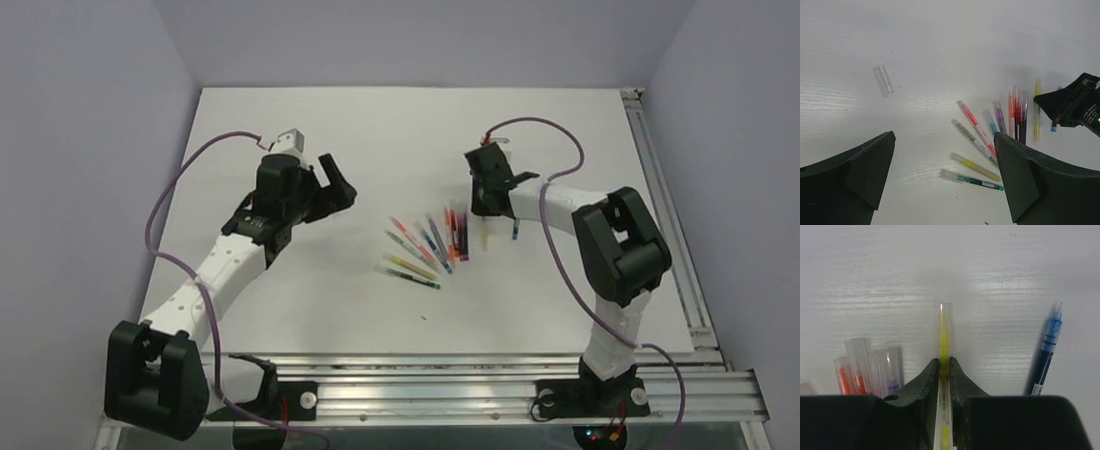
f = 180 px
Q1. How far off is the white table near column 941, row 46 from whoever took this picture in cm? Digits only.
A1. 30.5

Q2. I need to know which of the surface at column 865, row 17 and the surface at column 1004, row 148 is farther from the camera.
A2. surface at column 865, row 17

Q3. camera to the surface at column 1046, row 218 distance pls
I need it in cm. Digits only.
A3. 7.4

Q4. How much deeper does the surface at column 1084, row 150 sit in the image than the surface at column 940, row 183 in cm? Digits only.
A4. 21.3

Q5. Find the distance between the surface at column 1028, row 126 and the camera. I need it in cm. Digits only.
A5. 40.4

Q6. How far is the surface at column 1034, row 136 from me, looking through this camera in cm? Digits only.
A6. 41.3

